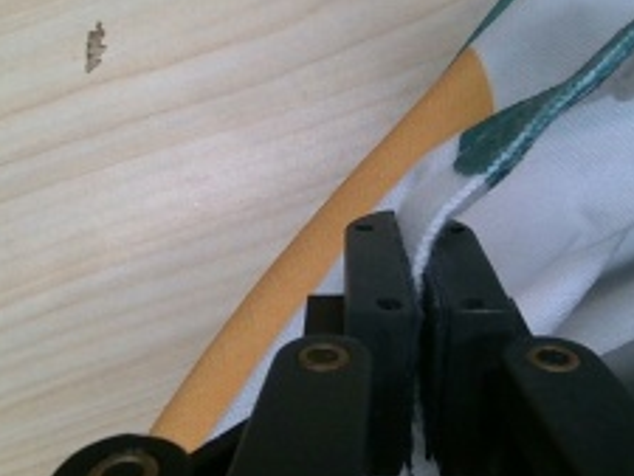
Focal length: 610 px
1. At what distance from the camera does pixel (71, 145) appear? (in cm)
18.5 cm
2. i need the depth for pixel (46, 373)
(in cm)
17.2 cm
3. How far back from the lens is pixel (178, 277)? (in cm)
17.4 cm
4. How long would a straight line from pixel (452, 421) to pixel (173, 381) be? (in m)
0.104 m
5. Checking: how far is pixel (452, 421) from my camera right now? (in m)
0.083 m
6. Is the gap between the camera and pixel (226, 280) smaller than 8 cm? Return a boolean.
False
